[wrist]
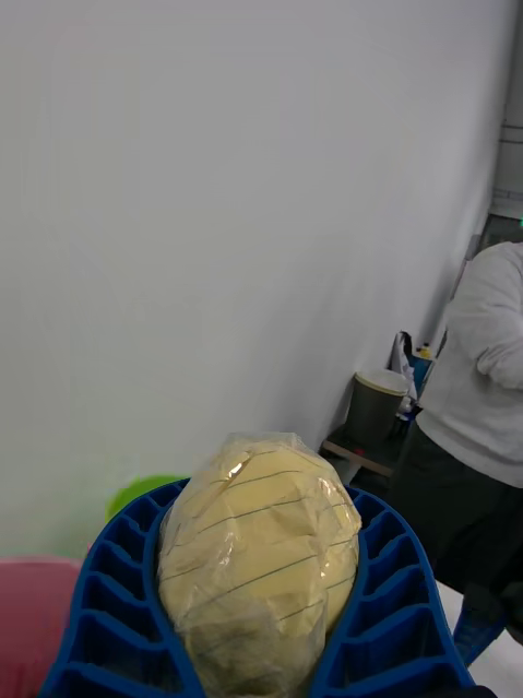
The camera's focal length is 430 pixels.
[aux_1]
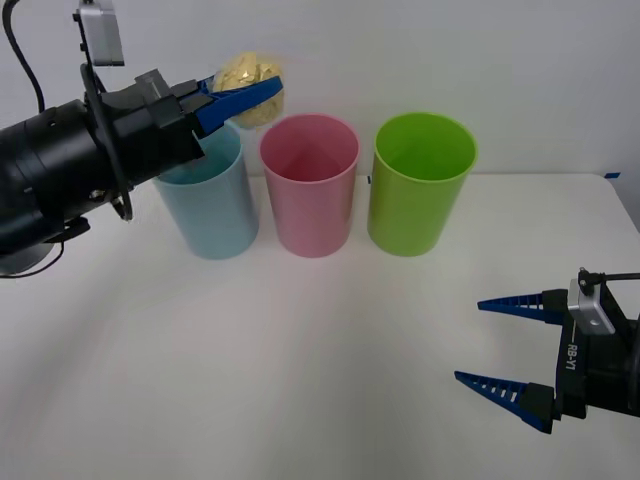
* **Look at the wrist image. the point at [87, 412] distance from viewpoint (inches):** 19
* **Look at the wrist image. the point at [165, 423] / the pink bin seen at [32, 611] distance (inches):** 12
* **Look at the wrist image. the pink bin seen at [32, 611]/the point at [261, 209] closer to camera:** pink bin seen at [32, 611]
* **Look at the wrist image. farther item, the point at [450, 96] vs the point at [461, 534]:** point at [450, 96]
